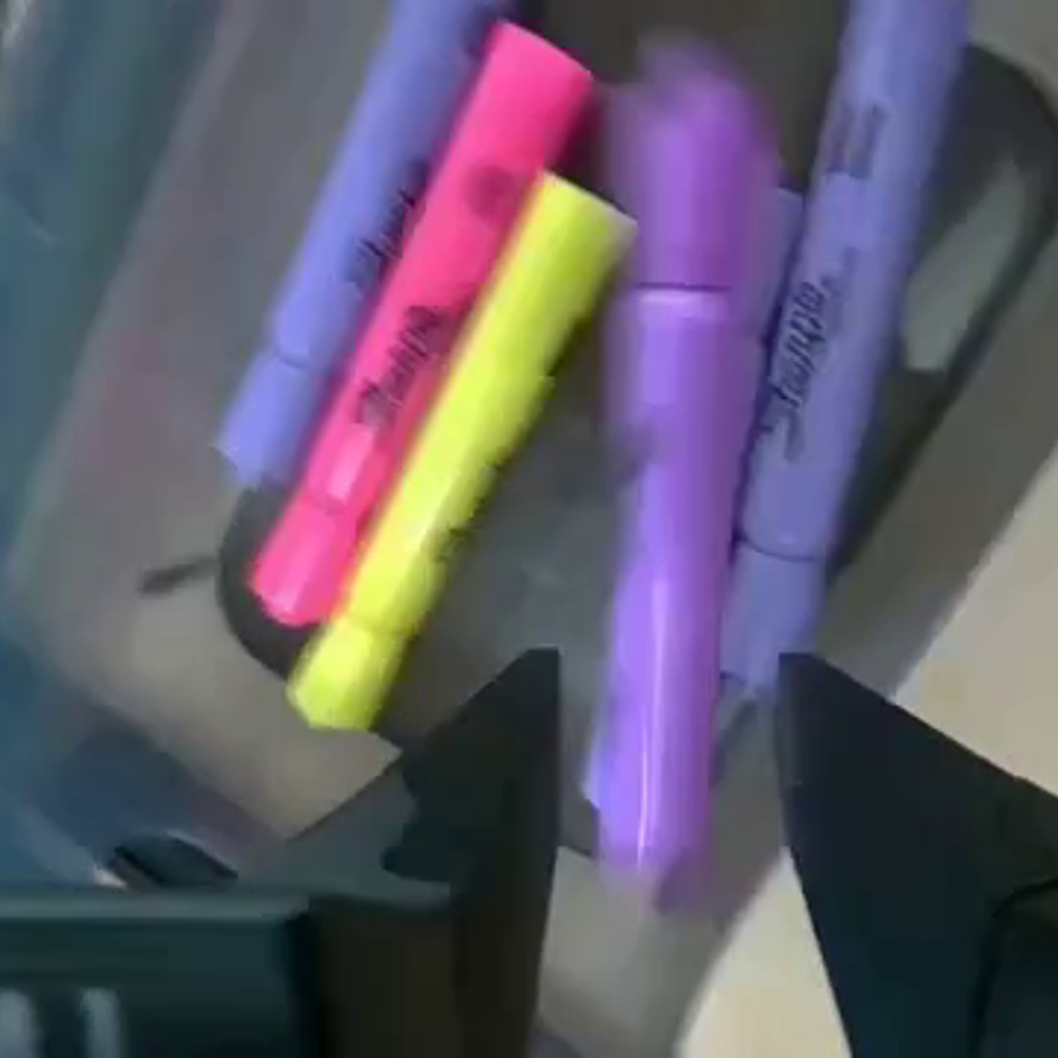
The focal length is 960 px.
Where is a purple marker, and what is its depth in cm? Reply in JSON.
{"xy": [424, 69], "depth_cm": 16.9}
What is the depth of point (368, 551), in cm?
18.3
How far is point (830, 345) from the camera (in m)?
0.158
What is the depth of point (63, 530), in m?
0.222
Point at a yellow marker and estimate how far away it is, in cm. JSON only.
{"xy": [574, 233], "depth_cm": 16.6}
